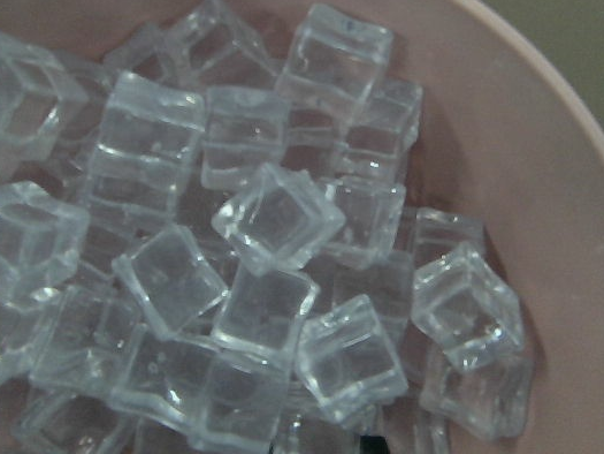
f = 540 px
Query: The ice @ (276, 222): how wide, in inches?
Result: Around 1.1in
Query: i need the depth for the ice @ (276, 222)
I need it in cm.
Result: Around 14.4cm
